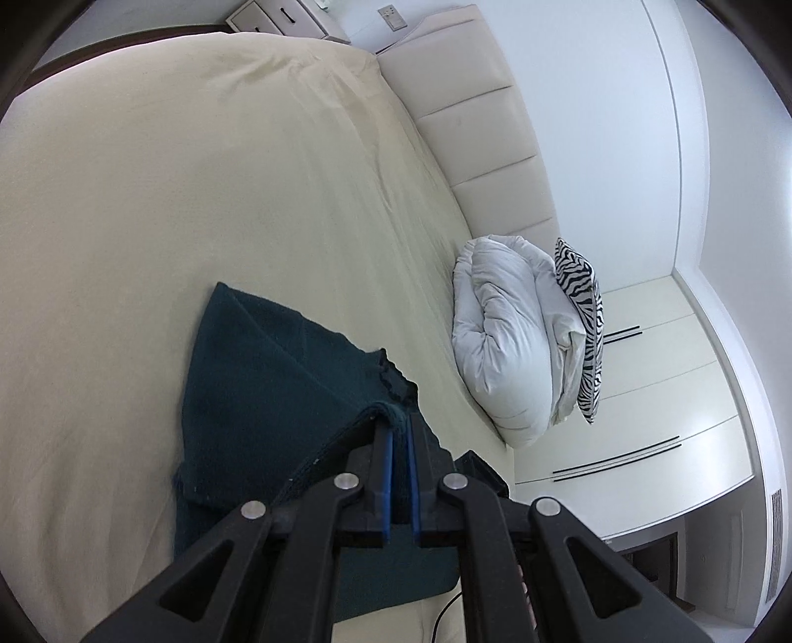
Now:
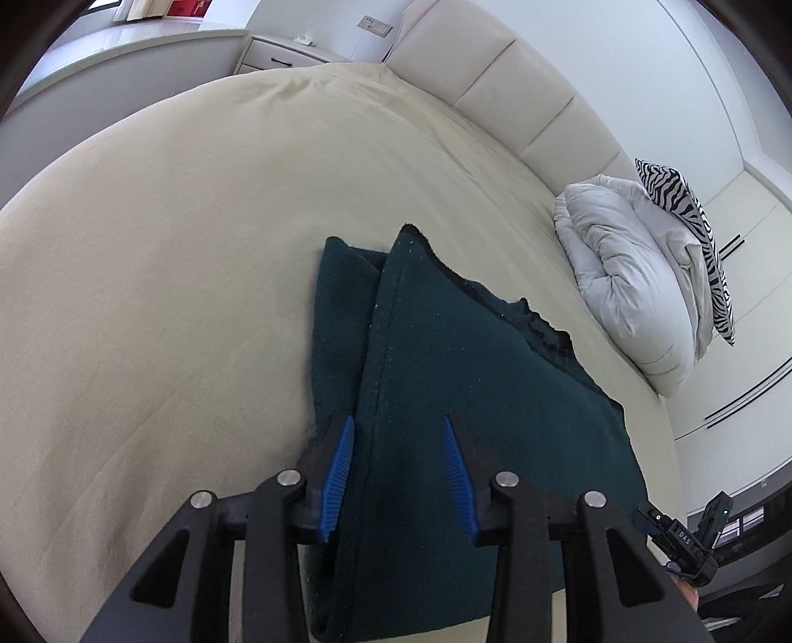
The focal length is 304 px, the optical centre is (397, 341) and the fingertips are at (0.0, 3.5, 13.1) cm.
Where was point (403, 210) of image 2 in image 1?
[300, 241]
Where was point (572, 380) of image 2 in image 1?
[408, 429]
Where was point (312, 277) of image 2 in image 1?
[197, 319]
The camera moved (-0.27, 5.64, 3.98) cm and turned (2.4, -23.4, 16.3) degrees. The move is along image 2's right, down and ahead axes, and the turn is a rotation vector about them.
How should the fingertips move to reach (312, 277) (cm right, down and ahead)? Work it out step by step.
In image 1: (197, 319)
Lens distortion: noticeable, but triangulation still works here
With the camera's turn undone = (197, 319) rotated by (-2.4, 23.4, -16.3) degrees = (345, 366)
Disparity in y = 366 - 277 = 89 px
Pixels from centre = 366 - 341 = 25 px
Depth = (focal length * move down - pixels from centre * move ahead) / disparity = (304 * 5.64 - 25 * 3.98) / 89 = (1714.56 - 99.5) / 89 = 1615.06 / 89 = 18.1 cm
Right of the camera ~ -5.3 cm
Down from the camera ~ -4.0 cm
From the fingertips = (right, down, depth) - fingertips = (-5.3, -4.0, 18.1) - (0.0, 3.5, 13.1) = (-5.3, -7.5, 5.0) cm
Between the fingers? no
